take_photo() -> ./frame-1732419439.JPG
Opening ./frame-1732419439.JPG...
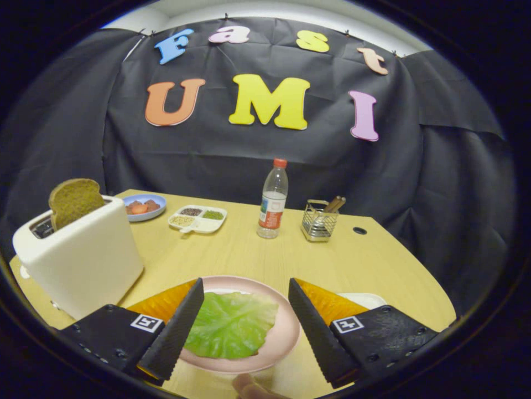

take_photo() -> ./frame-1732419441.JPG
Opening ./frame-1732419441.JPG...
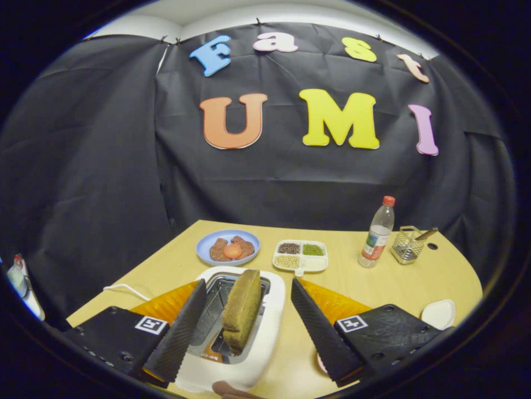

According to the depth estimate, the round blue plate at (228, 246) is 0.52 m from the camera.
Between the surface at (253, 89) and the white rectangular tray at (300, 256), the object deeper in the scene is the surface at (253, 89).
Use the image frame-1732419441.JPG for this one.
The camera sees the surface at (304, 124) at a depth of 0.69 m.
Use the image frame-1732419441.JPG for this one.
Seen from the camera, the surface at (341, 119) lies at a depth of 0.65 m.
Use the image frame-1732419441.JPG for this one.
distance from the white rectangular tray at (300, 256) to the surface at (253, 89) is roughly 0.80 m
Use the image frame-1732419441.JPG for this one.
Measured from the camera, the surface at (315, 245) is 0.56 m away.
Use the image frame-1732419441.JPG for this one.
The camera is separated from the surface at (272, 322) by 0.14 m.
